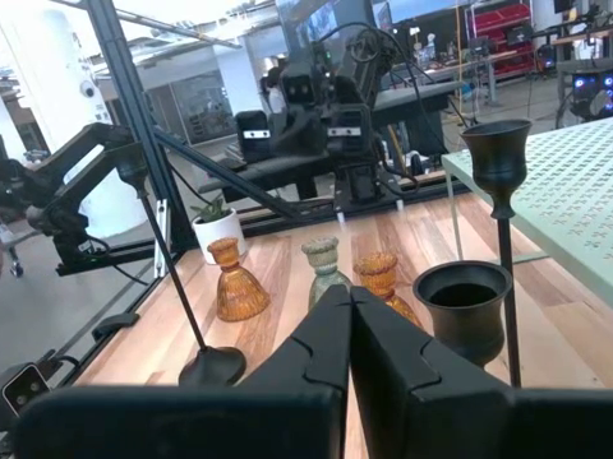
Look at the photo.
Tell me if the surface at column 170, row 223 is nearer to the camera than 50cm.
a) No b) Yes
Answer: a
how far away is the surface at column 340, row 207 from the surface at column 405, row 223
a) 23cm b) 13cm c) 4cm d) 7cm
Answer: b
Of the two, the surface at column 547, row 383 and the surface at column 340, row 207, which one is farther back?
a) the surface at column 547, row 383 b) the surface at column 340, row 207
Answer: b
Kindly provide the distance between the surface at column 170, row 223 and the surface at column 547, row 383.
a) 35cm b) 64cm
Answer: b
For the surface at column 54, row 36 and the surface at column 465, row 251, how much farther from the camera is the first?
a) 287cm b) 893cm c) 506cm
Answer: a
